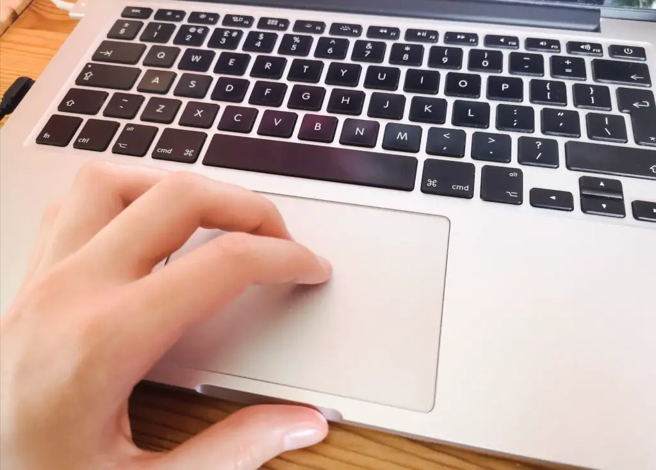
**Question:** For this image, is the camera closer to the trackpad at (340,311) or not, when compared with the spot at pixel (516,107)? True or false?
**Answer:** True.

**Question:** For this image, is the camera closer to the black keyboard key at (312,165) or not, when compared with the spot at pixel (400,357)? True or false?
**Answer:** False.

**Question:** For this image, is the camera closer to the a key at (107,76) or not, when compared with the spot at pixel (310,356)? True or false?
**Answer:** False.

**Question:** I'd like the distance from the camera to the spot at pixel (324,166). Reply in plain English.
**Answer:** From the lens, the spot at pixel (324,166) is about 29.2 cm away.

